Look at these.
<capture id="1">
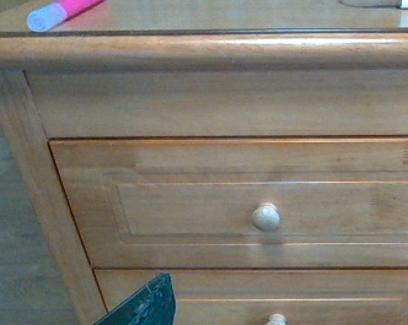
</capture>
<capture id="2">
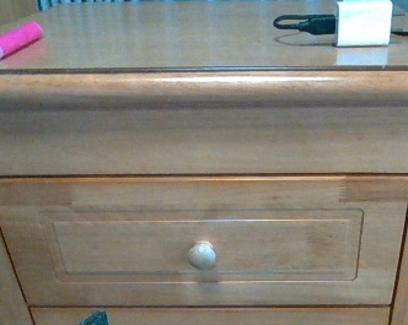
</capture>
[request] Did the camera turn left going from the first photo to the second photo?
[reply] no
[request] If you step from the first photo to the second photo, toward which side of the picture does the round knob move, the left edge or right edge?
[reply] left edge
